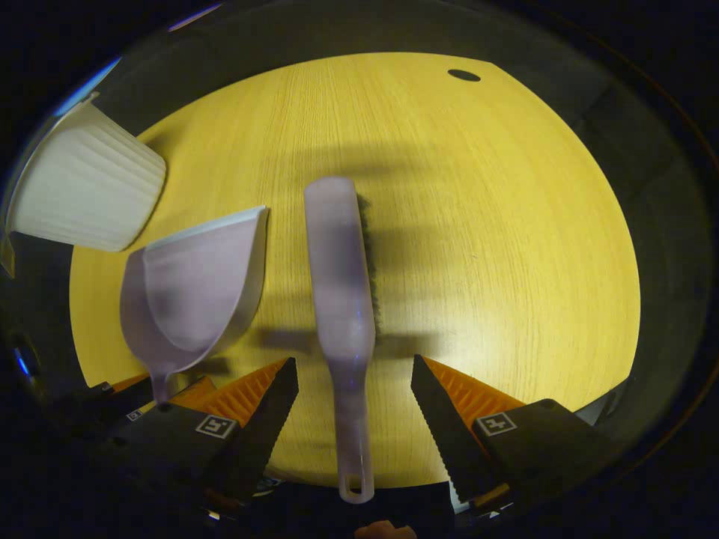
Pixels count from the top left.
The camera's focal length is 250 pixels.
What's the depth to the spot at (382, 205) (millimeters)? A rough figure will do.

181 mm

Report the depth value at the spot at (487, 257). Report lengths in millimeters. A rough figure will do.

168 mm

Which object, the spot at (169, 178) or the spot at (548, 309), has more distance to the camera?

the spot at (169, 178)

